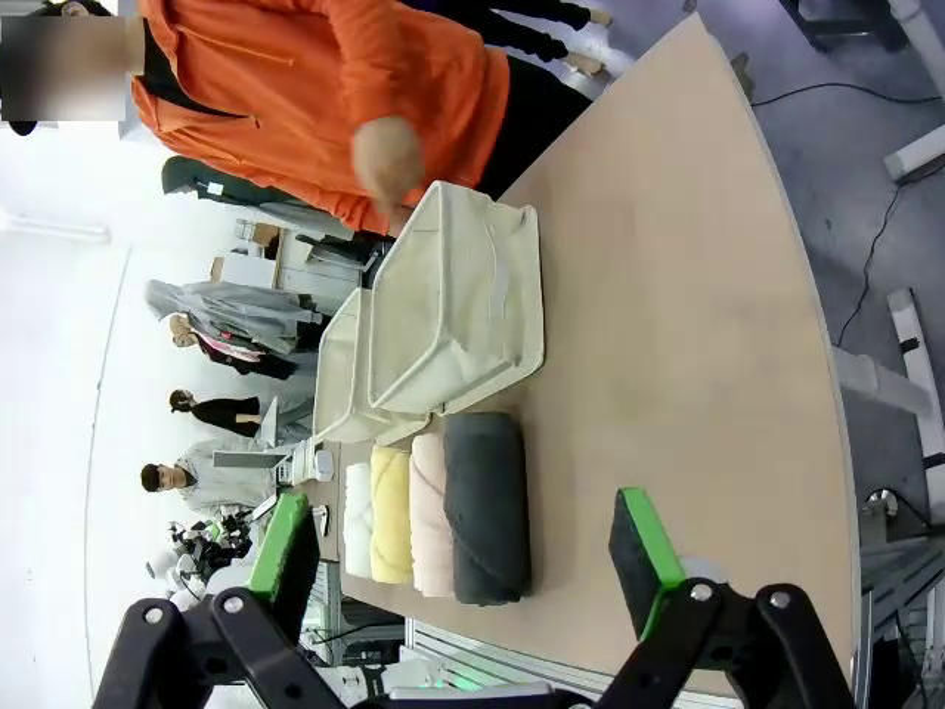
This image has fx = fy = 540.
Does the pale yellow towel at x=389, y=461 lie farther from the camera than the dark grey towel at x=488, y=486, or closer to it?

farther

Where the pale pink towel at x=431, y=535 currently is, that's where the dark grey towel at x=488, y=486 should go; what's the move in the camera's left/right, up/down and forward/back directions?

3 inches left, 4 inches down and 4 inches forward

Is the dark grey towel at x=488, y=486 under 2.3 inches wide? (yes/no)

no

